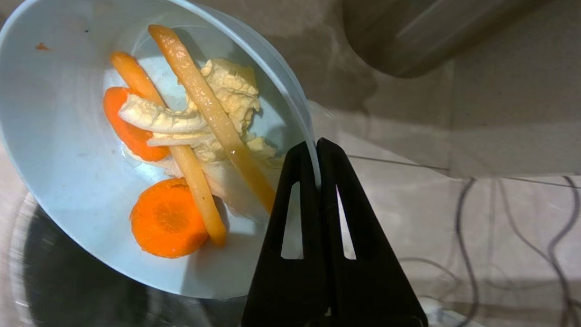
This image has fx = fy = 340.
Q1. What's the depth of the point at (120, 190) in this frame? [centimetres] Format: JSON
A1. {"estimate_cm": 15.2}

Q2. I need the actual distance from the point at (429, 116) to the scraps seen at (186, 142), not the on-screen one. [centimetres] Format: JSON
A2. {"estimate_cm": 63.4}

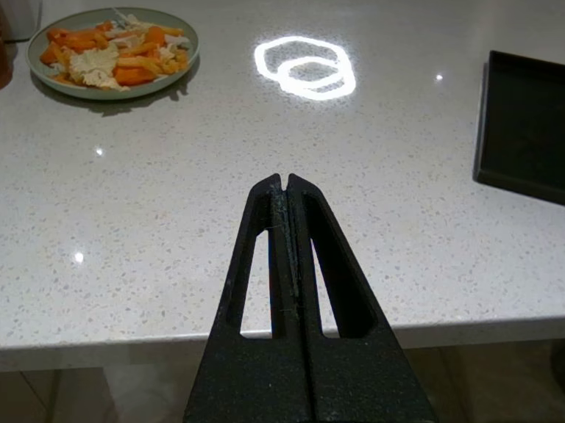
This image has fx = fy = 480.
Q3. What's the depth of the point at (483, 193) in this frame? [centimetres] Format: JSON
A3. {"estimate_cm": 47.8}

Q4. I need the actual distance from the point at (17, 116) to the tray seen at (551, 137), not the on-screen one. [centimetres] Format: JSON
A4. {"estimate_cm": 58.6}

